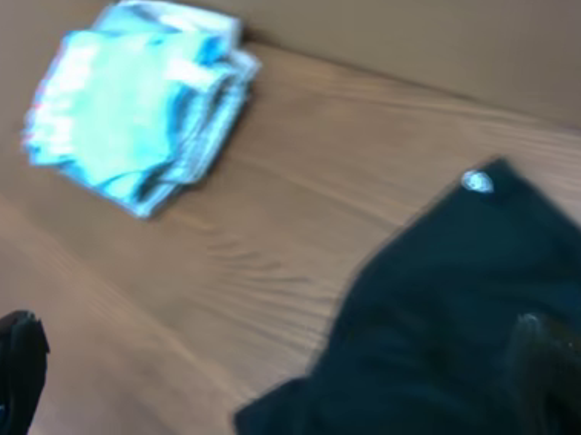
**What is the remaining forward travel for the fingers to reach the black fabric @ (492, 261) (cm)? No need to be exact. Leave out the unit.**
30

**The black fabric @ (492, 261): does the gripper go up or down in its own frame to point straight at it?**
down

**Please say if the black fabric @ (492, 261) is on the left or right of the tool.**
right

